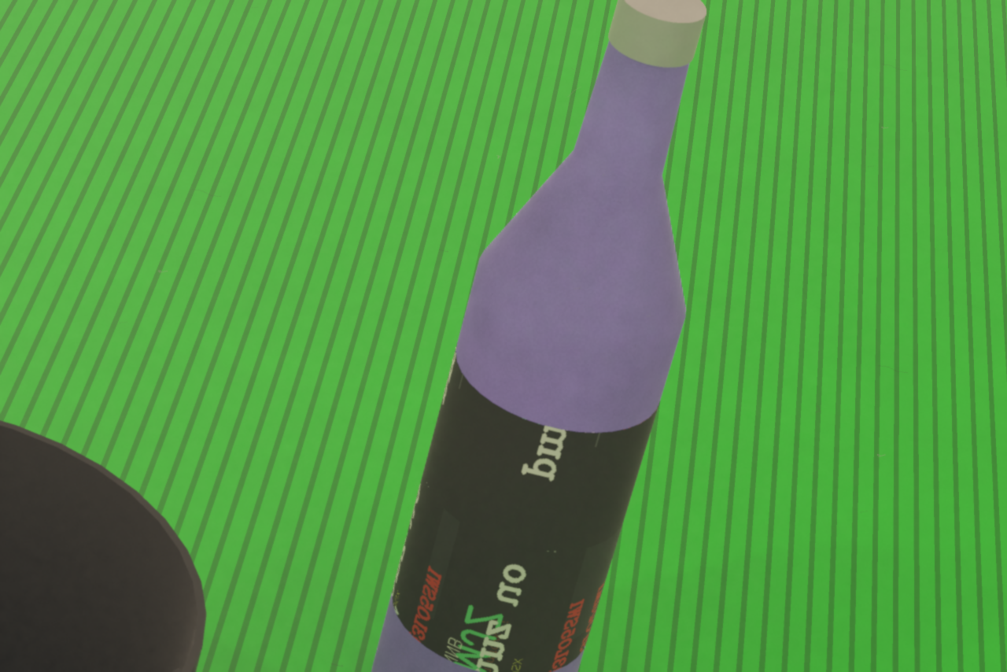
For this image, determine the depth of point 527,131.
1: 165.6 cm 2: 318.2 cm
1
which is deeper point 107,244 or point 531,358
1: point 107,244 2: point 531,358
1
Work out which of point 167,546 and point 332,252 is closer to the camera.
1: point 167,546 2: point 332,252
1
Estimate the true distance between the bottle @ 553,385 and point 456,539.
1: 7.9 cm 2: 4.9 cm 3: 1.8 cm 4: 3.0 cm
1
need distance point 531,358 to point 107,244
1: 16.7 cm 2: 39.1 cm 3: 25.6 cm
2
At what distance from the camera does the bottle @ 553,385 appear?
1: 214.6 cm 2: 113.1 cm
2
